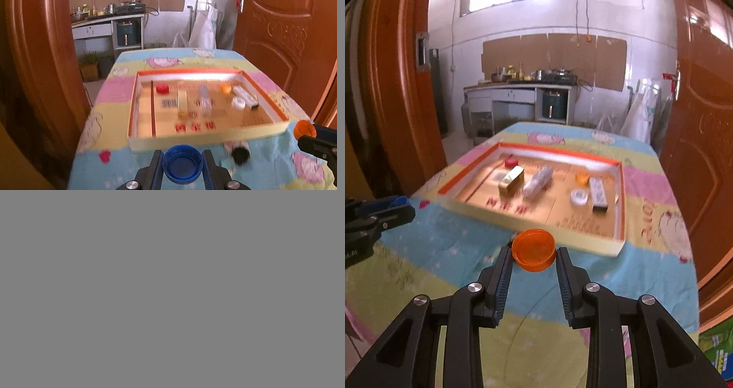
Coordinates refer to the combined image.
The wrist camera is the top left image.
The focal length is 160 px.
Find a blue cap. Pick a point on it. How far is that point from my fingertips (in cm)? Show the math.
Where the fingertips would meet: at (183, 154), depth ≈ 13.1 cm
Blue cap: at (182, 166), depth ≈ 10.8 cm
Forward = object depth − fingertip depth = 10.8 − 13.1 = -2.3 cm
Right of the fingertips ≈ 0.0 cm
Down from the fingertips ≈ 0.3 cm
Distance = √(forward² + right² + down²) = √((-2.3)² + 0.0² + 0.3²) = 2.3 cm
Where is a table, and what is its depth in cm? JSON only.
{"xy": [122, 176], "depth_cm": 20.0}
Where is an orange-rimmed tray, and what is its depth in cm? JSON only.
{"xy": [266, 100], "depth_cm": 34.1}
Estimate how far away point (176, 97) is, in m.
0.348
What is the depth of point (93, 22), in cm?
126.0
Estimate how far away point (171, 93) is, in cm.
36.2
